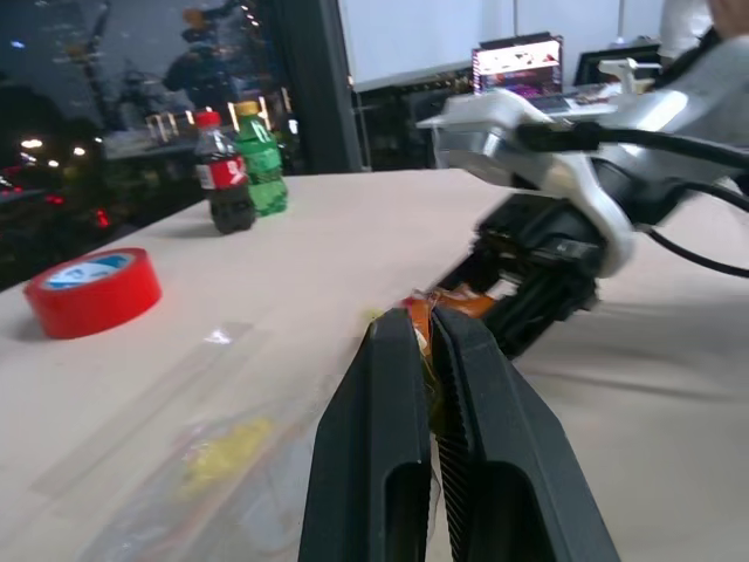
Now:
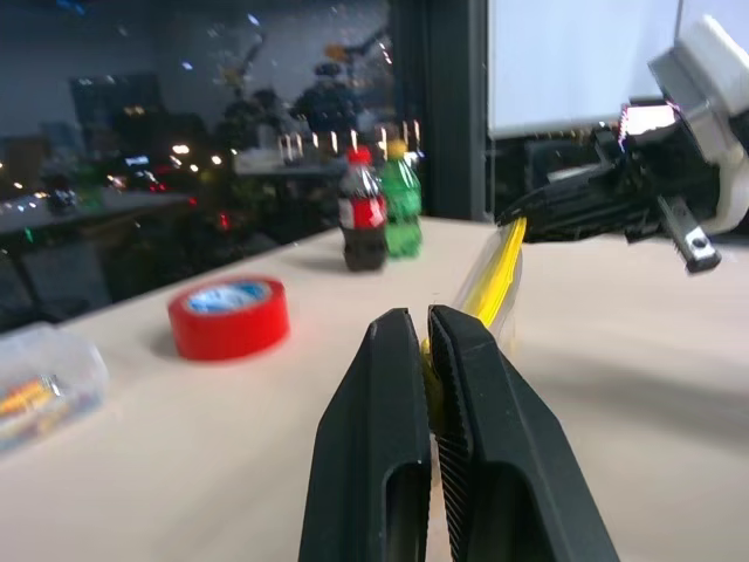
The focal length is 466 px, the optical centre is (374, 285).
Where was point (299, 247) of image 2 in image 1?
[166, 219]
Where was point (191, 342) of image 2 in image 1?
[55, 322]
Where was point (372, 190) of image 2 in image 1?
[227, 151]
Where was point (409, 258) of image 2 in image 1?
[277, 212]
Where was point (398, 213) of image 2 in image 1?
[258, 170]
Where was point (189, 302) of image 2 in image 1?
[47, 282]
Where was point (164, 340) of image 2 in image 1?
[28, 326]
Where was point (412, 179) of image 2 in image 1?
[267, 136]
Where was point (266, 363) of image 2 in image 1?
[136, 326]
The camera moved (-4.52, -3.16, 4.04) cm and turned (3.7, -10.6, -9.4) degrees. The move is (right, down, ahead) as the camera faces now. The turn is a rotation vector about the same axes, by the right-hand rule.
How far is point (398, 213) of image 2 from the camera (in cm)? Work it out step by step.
Match in image 1: (258, 170)
Lens distortion: small
Corrected for the turn = (258, 170) rotated by (-3.7, 10.6, 9.4) degrees = (364, 194)
Disparity in x = 364 − 398 = -34 px
Pixels from centre = 364 − 374 = -10 px
Depth = (focal length × move right − pixels from centre × move ahead) / disparity = (466 × (-4.52) − (-10) × 4.04) / (-34) = (-2106.32 − (-40.4)) / (-34) = -2065.92 / (-34) = 60.8 cm
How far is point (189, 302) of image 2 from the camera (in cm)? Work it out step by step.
Match in image 1: (47, 282)
Lens distortion: small
Corrected for the turn = (47, 282) rotated by (-3.7, 10.6, 9.4) degrees = (164, 269)
Disparity in y = 269 − 302 = -33 px
Pixels from centre = 269 − 285 = -16 px
Depth = (focal length × move down − pixels from centre × move ahead) / disparity = (466 × (-3.16) − (-16) × 4.04) / (-33) = (-1472.56 − (-64.64)) / (-33) = -1407.92 / (-33) = 42.7 cm
